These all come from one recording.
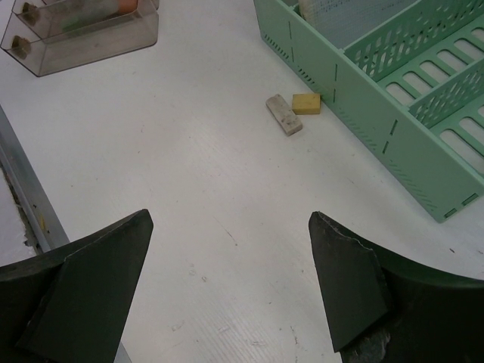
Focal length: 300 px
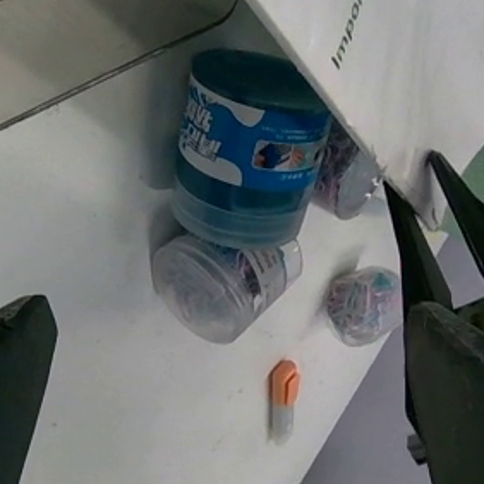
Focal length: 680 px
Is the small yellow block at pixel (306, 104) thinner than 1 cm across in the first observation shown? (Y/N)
N

